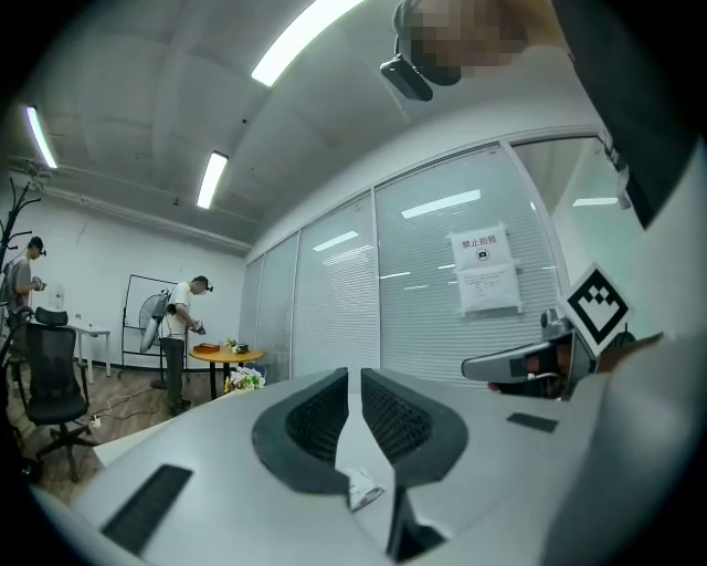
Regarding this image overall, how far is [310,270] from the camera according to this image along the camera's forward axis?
1.786 metres

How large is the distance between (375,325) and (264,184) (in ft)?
10.924

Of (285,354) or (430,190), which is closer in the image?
(430,190)

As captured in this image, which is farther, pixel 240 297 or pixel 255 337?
pixel 240 297

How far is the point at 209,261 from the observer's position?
10.073 ft

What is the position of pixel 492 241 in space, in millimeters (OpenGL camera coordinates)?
(779, 237, -772)

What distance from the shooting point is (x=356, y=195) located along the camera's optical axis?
1.492 meters

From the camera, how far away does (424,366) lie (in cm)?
90.0

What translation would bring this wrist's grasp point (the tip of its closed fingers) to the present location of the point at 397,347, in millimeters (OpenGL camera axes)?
(274, -370, -930)

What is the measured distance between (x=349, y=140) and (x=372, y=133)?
1.281ft

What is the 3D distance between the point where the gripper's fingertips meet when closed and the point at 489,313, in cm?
95.4

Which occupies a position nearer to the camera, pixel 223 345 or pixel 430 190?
pixel 430 190

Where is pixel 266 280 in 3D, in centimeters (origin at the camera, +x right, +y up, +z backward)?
(-143.5, 5.3, -255.8)

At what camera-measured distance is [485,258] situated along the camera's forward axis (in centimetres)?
78.7

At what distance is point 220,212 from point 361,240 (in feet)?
12.976

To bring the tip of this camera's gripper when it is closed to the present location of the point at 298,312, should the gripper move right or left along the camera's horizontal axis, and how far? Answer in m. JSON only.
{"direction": "left", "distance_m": 0.630}

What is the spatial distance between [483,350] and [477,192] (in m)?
0.954

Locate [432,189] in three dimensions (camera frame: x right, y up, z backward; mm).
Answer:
(565, 679, -1050)

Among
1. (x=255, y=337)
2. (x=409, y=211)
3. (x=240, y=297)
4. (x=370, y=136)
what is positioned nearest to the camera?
(x=409, y=211)

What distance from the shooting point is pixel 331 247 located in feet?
5.316

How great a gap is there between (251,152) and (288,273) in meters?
2.186

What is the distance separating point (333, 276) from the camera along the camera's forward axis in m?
1.543

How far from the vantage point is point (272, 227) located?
281.1 cm

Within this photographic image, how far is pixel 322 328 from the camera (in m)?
1.524

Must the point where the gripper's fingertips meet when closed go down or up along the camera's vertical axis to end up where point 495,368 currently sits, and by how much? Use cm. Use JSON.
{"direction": "down", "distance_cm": 3.5}

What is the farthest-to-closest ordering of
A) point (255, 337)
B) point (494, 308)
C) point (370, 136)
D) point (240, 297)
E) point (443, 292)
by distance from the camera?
1. point (240, 297)
2. point (255, 337)
3. point (370, 136)
4. point (443, 292)
5. point (494, 308)

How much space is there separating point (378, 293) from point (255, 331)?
248.1cm
